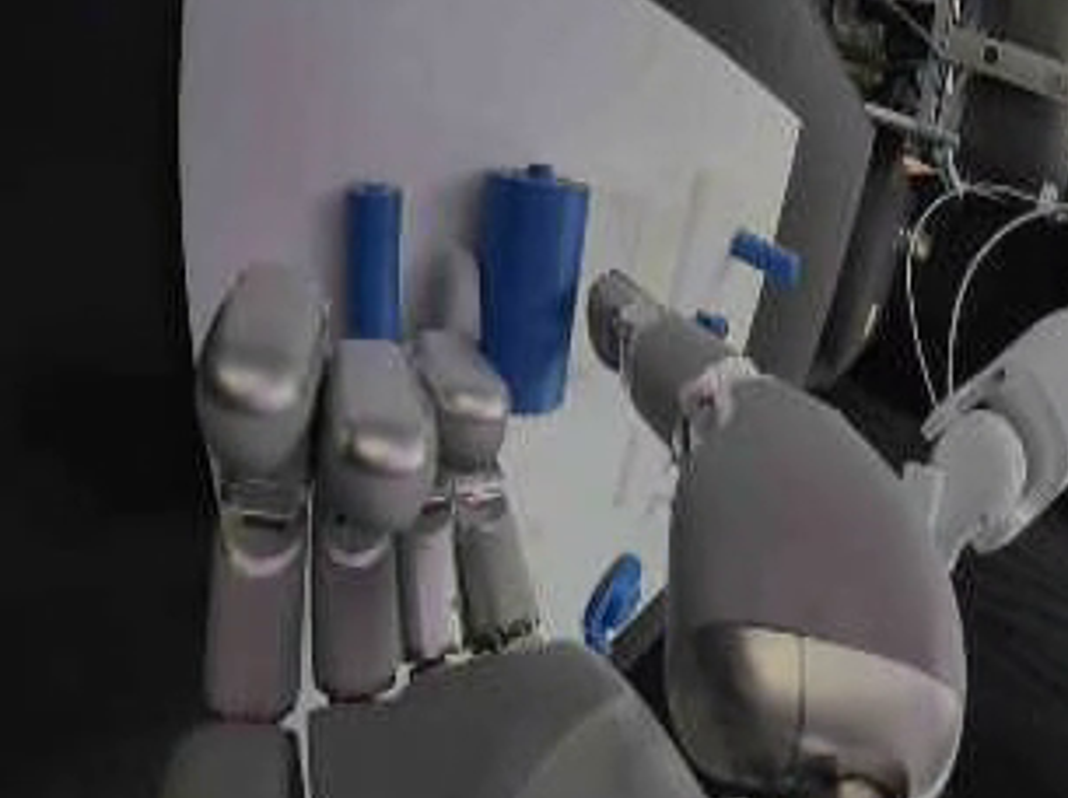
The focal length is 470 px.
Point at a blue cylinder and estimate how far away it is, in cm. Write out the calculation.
Location: (530, 243)
Opposite edges: (479, 282), (577, 294)
Apparent size = √((577 − 479)² + (294 − 282)²) = 99 px
True size ≈ 3.0 cm
Distance from the camera = focal length × true size / apparent size = 470 × 3.0 / 99 = 14.2 cm
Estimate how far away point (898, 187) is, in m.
1.194
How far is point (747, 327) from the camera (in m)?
0.369
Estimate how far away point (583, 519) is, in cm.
26.9
